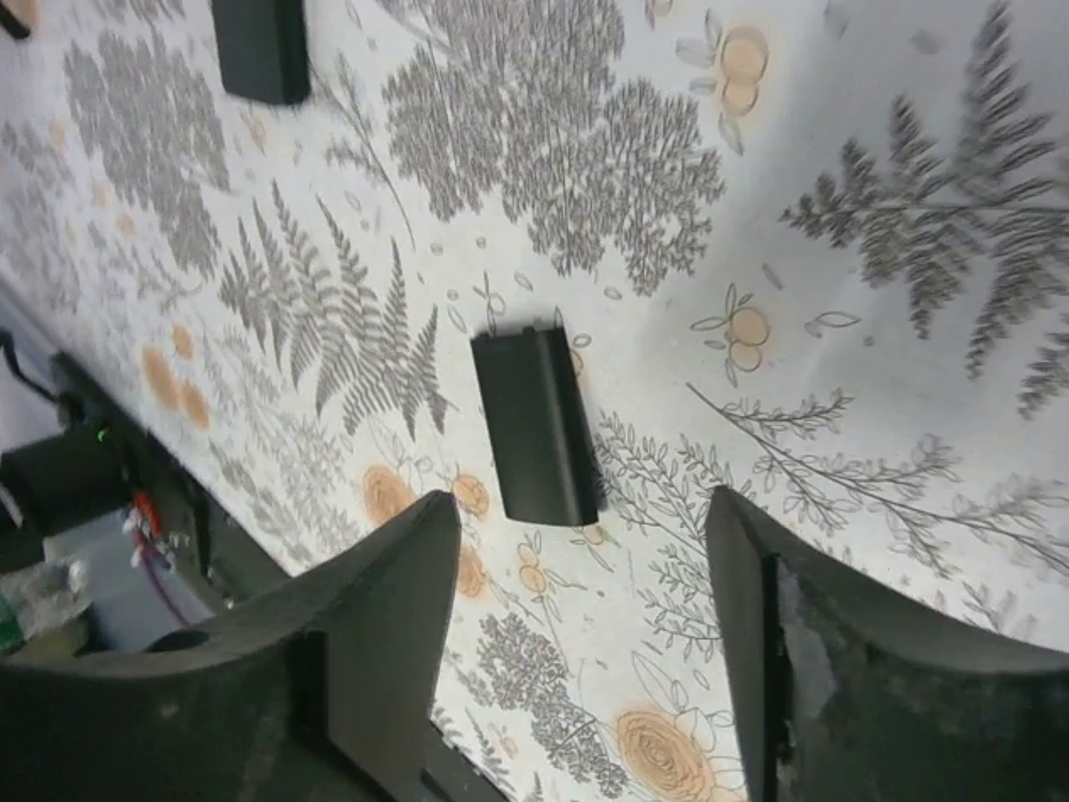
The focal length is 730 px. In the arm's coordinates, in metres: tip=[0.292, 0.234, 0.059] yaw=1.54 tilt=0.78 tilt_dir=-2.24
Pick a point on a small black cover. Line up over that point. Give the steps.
Small black cover: at (535, 422)
Where the gripper would land: (726, 407)
Offset right in the picture ≈ -0.061 m
Offset up in the picture ≈ -0.020 m
Picture right, in the arm's axes = (cos(yaw), sin(yaw)) = (cos(1.54), sin(1.54)) = (0.031, 1.000)
Picture up, in the arm's axes = (-sin(yaw), cos(yaw)) = (-1.000, 0.031)
Move = offset right × picture right + offset up × picture up = -0.061 × (0.031, 1.000) + (-0.020) × (-1.000, 0.031) = (0.018, -0.062) m
New position = tip + move = (0.292, 0.234) + (0.018, -0.062) = (0.310, 0.172) m
Distance to move = √(0.018² + (-0.062)²) = 0.065 m
Lined up before the move (within 0.02 m)? 0.065 ≥ 0.02, so no
